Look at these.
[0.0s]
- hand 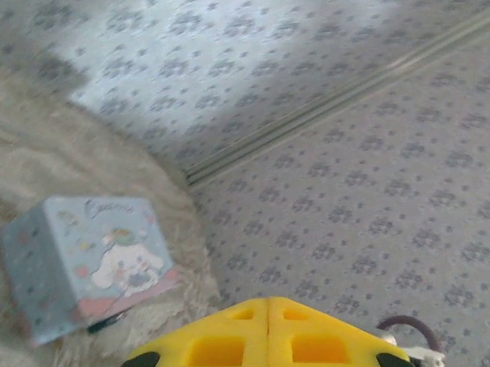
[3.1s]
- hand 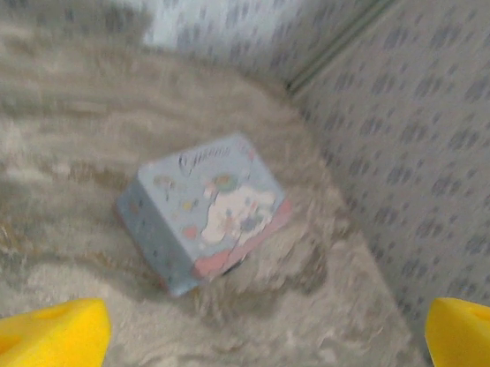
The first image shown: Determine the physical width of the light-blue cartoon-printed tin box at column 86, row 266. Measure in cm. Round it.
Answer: About 13 centimeters, judging by the image.
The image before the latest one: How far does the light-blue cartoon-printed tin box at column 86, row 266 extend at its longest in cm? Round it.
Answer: 18 centimeters.
